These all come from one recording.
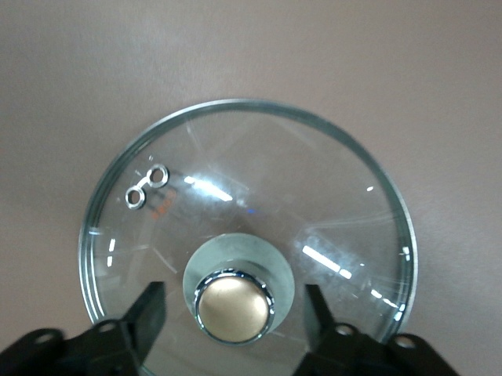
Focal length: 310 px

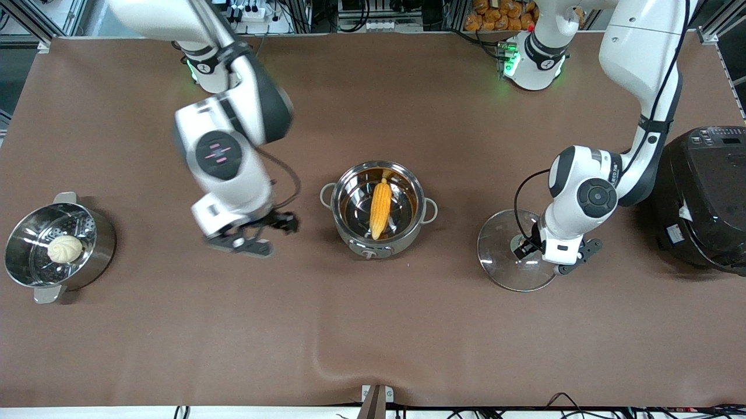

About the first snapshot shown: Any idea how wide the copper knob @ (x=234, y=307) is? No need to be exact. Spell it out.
forty-two millimetres
